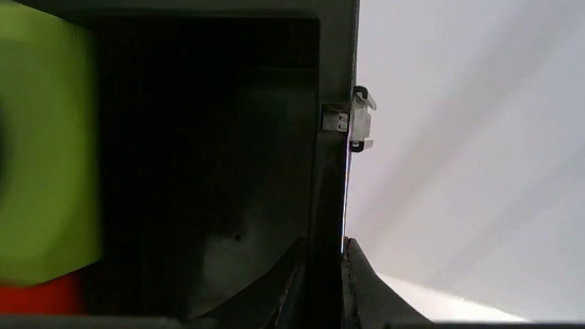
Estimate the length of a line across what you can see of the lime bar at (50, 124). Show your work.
Real span ≈ 8.0 cm
Edges: (50, 15), (50, 279)
Apparent span = 279 - 15 = 264 px
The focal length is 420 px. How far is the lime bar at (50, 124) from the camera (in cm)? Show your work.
Depth = focal length · real span / apparent span = 420 · 8.0 / 264 = 12.7 cm
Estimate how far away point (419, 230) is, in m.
0.694
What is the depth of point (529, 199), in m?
0.614
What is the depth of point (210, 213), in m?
0.186
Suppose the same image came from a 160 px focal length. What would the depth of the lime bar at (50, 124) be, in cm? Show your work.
Depth = focal length · real span / apparent span = 160 · 8.0 / 264 = 4.8 cm
